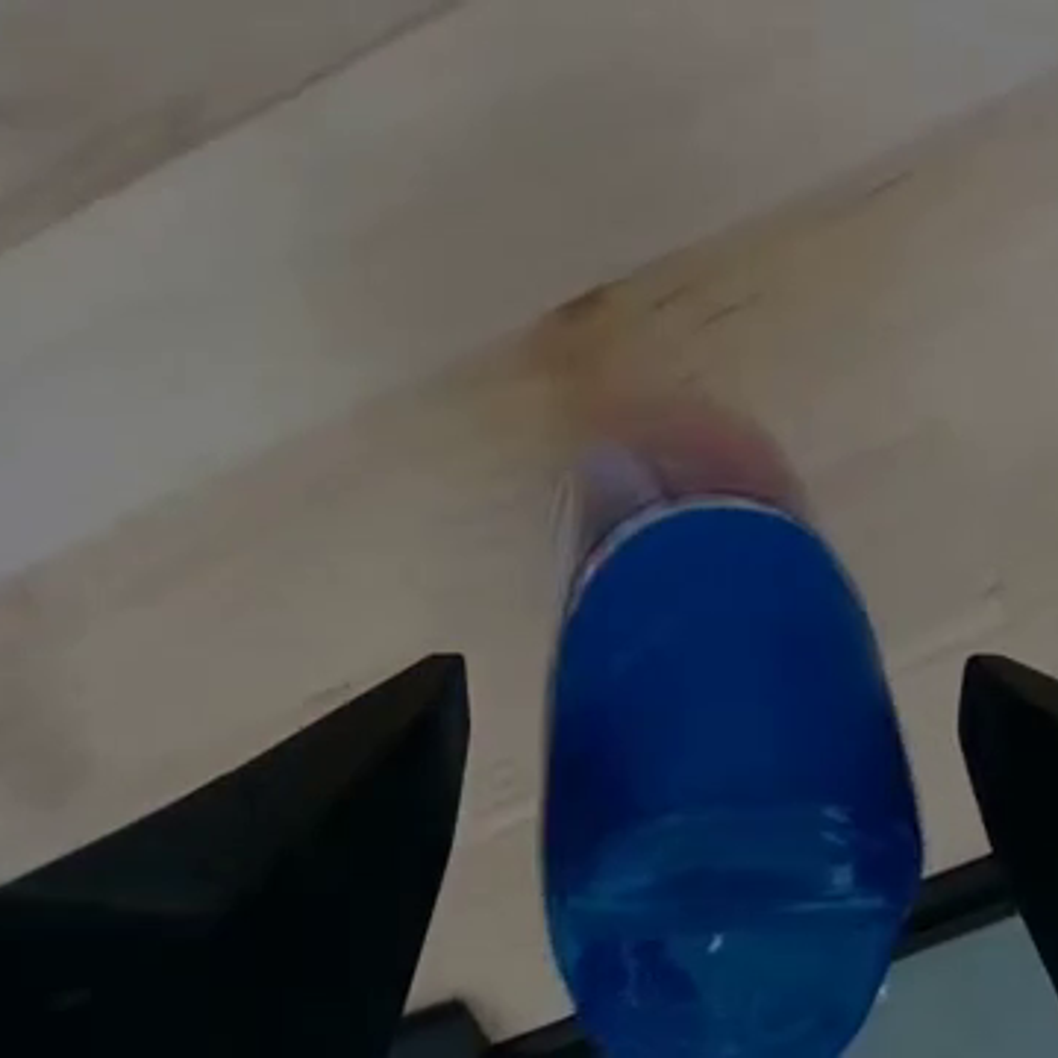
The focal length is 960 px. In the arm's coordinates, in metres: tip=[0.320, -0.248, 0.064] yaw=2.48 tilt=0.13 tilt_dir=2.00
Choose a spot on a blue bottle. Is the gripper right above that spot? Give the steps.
Blue bottle: pixel (733, 818)
Spot straight below the gripper: (726, 704)
Gap right in the picture ≈ -0.003 m
Gap up in the picture ≈ -0.001 m
Picture right, in the arm's axes = (cos(yaw), sin(yaw)) = (cos(2.48), sin(2.48)) = (-0.789, 0.614)
Picture up, in the arm's axes = (-sin(yaw), cos(yaw)) = (-0.614, -0.789)
Move = gap right · picture right + gap up · picture up = -0.003 · (-0.789, 0.614) + (-0.001) · (-0.614, -0.789) = (0.003, -0.001) m
New position = tip + move = (0.320, -0.248) + (0.003, -0.001) = (0.323, -0.249) m
Length of the move = √(0.003² + (-0.001)²) = 0.003 m
Lined up (within 0.02 m)? 0.003 < 0.02, so yes
